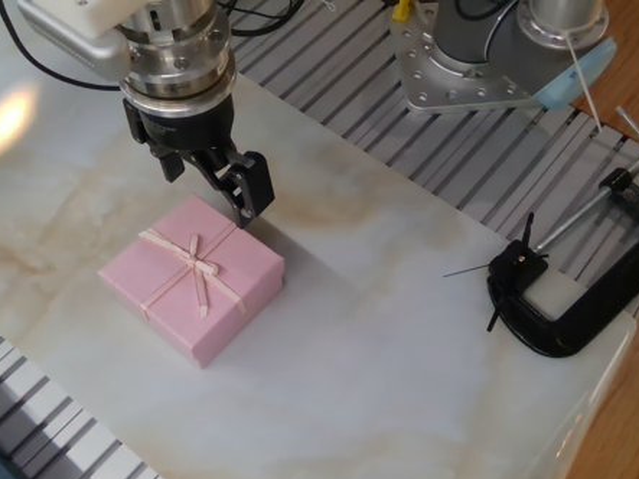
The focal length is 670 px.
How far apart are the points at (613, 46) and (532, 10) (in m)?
0.124
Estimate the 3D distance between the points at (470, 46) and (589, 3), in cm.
20.7
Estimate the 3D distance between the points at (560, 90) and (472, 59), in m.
0.168
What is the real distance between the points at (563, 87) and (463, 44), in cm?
17.4
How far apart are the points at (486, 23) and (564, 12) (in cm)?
13.9
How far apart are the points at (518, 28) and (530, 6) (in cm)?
3.6
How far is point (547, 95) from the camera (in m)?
0.884
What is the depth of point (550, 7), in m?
0.794
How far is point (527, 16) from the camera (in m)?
0.842
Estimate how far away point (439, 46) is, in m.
1.004
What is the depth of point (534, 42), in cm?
84.1
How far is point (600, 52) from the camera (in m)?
0.841
